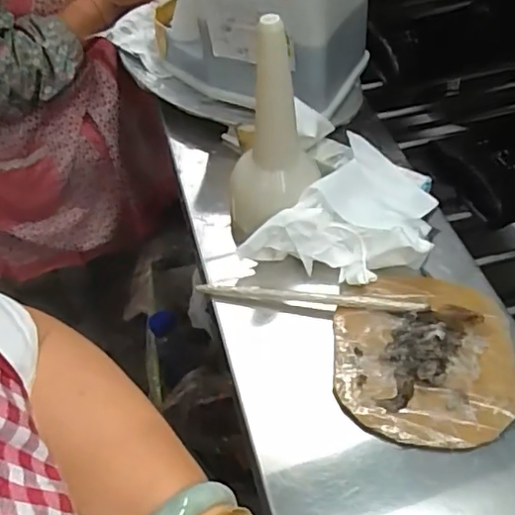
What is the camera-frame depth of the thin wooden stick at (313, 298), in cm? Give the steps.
Opposite edges: (198, 290), (430, 306)
True span across the line of sight: about 19.7 cm
Apparent span = sqrt((430 - 198)^2 + (306 - 290)^2) = 233 px
Focal length: about 580 px
Distance = focal length * true span / apparent span = 580 * 19.7 / 233 = 49.0 cm
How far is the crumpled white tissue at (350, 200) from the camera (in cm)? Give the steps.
Opposite edges: (361, 136), (242, 258)
True span across the line of sight: about 15.9 cm
Apparent span = sqrt((361 - 242)^2 + (258 - 136)^2) = 170 px
Distance = focal length * true span / apparent span = 580 * 15.9 / 170 = 54.2 cm
